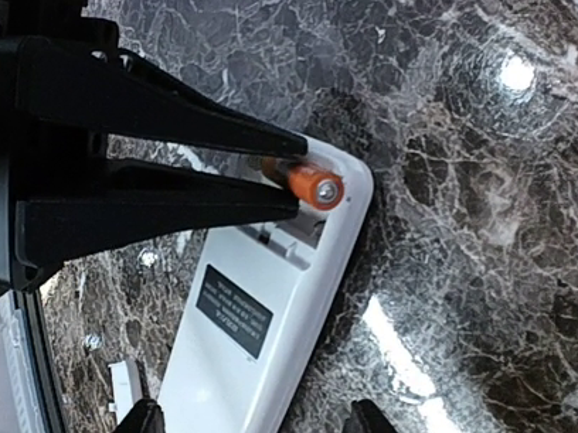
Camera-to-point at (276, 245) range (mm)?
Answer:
148
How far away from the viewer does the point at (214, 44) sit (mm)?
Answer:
213
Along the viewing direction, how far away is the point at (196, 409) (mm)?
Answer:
165
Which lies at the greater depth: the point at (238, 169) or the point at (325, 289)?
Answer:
point at (238, 169)
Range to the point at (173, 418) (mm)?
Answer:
176
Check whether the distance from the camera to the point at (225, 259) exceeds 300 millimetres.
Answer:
no
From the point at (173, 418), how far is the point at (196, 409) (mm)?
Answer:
18
